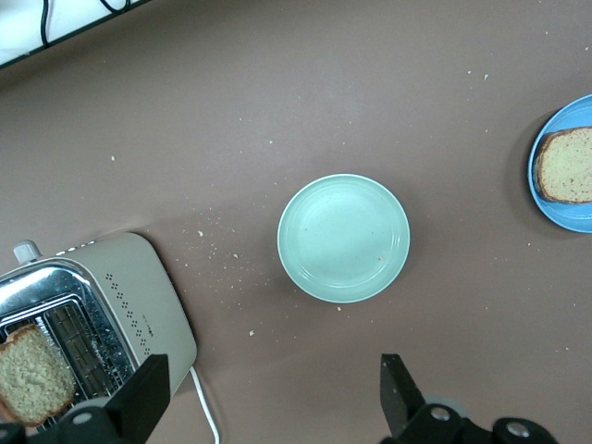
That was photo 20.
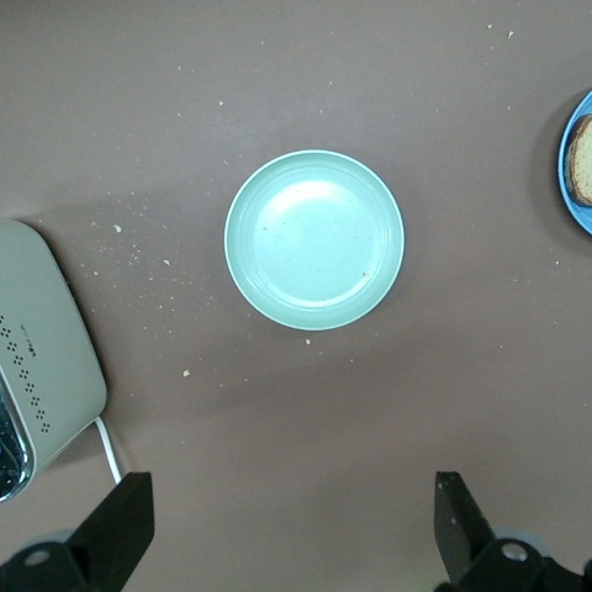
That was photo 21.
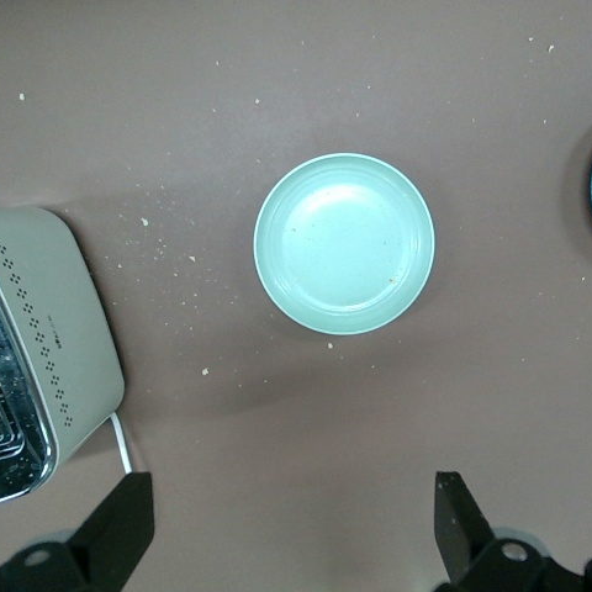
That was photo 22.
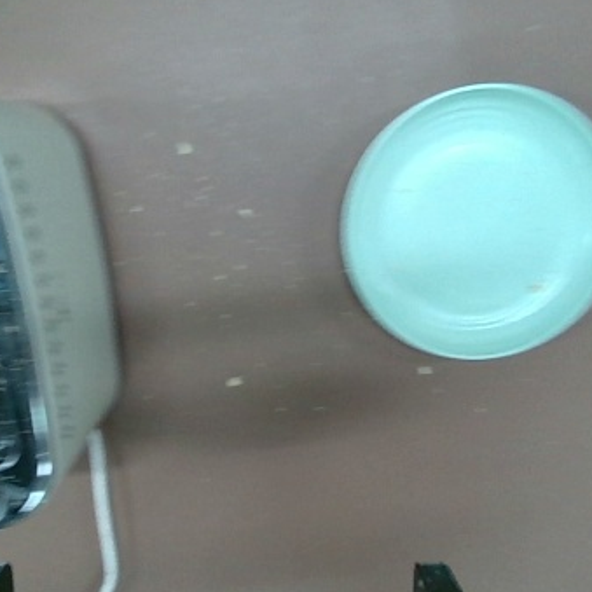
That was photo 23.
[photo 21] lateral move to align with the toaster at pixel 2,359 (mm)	left: 260
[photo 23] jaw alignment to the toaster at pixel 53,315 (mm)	left: 107, up: 47
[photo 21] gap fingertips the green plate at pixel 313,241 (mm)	403
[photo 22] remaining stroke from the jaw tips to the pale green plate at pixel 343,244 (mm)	386
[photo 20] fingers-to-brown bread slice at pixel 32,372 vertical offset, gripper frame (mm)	down: 126
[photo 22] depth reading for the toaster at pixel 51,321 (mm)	424
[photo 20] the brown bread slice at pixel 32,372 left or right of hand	left
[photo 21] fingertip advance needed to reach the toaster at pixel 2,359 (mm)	232
